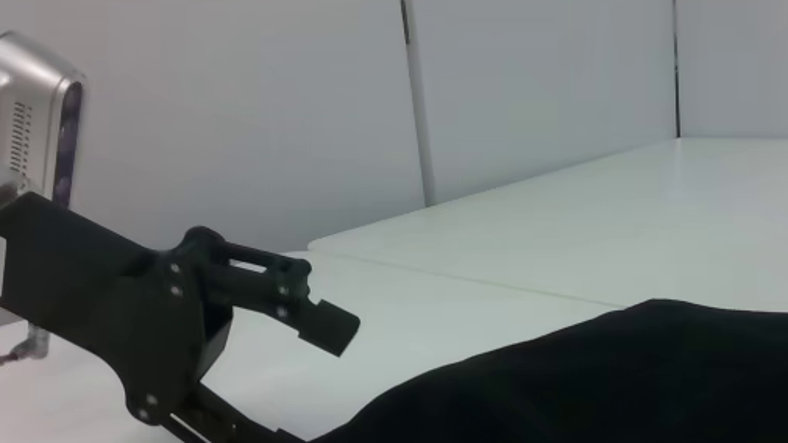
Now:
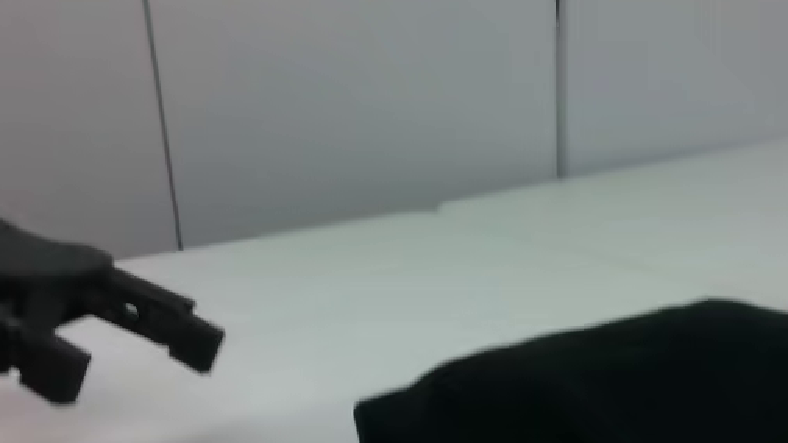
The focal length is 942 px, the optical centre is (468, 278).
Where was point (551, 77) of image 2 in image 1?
[409, 105]
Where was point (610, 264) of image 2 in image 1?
[481, 286]
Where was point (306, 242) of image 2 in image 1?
hidden
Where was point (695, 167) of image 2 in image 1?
[559, 182]
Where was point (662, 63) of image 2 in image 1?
[517, 83]
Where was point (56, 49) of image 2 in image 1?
out of view
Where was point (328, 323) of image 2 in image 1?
hidden
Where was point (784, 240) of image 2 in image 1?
[646, 246]
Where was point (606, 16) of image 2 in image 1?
[457, 41]
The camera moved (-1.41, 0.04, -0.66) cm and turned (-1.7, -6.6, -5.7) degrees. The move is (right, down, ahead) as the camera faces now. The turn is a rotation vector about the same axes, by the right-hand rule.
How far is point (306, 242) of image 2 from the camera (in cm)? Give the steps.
In image 1: hidden, so can't triangulate
Estimated depth ≈ 78.4 cm
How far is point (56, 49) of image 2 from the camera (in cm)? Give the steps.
In image 1: out of view, so can't triangulate
Estimated depth ≈ 79.9 cm
